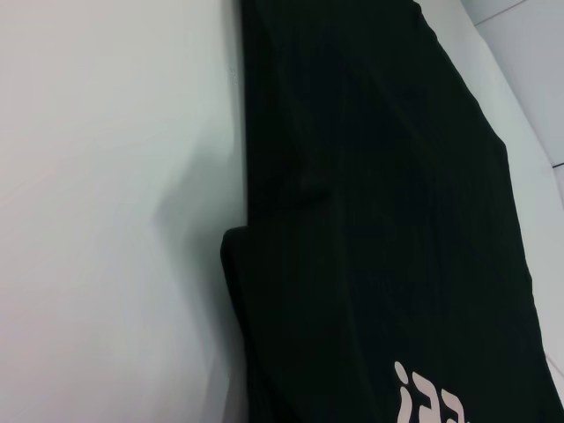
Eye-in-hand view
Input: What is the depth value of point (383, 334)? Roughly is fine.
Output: roughly 305mm
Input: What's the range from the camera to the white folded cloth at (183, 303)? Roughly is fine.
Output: white folded cloth not found
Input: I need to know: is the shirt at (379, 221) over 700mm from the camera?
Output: nope
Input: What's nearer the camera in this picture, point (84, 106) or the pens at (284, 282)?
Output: no pens in view
